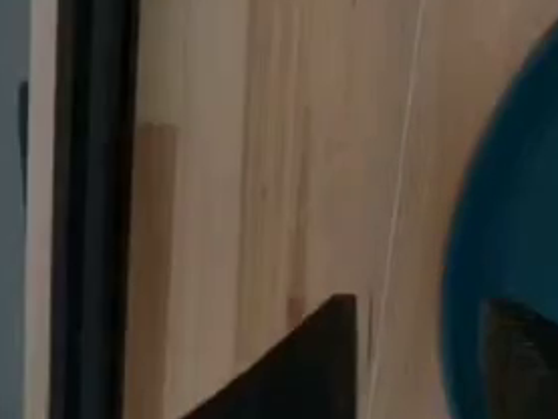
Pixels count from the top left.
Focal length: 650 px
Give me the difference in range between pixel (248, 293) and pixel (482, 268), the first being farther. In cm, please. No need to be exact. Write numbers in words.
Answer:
Five centimetres
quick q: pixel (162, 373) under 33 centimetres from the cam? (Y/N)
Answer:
Y
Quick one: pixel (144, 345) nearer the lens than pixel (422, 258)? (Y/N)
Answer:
N
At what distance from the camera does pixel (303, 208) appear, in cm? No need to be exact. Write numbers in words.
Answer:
Twenty-one centimetres
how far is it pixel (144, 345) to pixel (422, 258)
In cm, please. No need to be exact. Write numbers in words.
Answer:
Ten centimetres
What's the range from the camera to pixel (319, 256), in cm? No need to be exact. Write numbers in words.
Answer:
Twenty-one centimetres
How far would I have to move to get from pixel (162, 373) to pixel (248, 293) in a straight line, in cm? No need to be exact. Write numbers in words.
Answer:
Four centimetres
